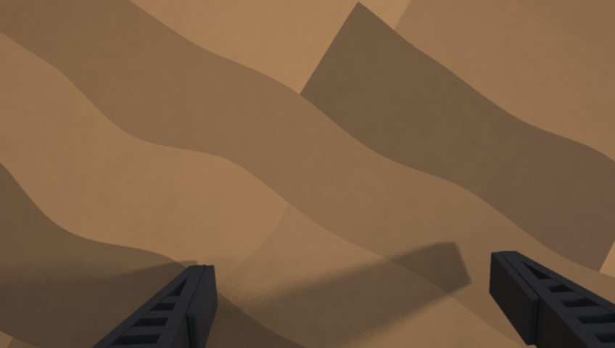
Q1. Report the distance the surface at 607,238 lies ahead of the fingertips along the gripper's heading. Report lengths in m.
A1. 0.017 m

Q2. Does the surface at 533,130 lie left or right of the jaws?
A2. right

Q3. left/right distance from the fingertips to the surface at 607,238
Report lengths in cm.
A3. right by 7.6 cm

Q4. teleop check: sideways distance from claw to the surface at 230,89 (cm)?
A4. left by 3.3 cm

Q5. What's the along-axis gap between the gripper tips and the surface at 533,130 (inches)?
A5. 1.1 in

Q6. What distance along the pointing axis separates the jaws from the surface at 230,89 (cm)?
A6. 2.5 cm

